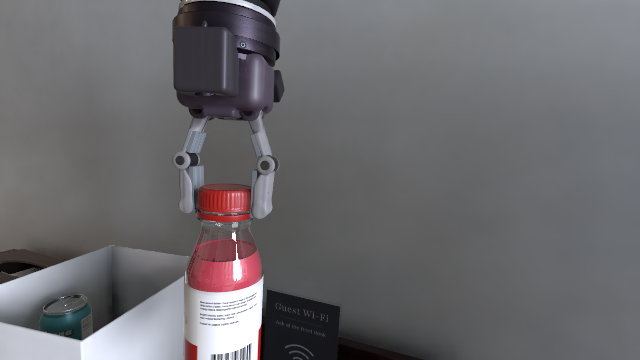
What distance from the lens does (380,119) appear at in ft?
1.519

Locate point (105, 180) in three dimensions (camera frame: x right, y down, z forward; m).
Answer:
(-0.486, 0.001, 0.674)

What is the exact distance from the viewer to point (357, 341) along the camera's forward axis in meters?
0.483

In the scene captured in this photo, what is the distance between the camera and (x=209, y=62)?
16.5cm

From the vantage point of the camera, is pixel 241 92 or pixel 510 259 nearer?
pixel 241 92

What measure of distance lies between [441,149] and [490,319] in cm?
26.1

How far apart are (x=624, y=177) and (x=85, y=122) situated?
38.30 inches

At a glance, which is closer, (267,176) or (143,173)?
(267,176)

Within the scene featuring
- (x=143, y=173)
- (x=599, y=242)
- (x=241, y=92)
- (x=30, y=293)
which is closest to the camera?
(x=241, y=92)

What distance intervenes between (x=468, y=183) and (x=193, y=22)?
0.399m

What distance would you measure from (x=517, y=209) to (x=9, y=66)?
1.154 m

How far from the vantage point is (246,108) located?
0.630 feet

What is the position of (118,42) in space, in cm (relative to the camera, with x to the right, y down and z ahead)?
(-42.2, -28.8, 62.3)

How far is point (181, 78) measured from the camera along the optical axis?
0.168m

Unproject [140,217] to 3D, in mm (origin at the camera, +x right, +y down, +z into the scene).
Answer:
(-391, 82, 649)

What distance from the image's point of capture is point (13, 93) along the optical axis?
2.468 feet

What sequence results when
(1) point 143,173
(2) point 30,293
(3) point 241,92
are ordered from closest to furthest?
1. (3) point 241,92
2. (2) point 30,293
3. (1) point 143,173

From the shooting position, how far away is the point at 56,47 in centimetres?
68.6

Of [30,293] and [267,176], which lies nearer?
[267,176]

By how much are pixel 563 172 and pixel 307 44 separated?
415 mm

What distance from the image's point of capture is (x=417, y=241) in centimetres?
46.2

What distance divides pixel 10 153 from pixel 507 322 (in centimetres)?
117.0

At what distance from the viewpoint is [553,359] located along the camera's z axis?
0.416m
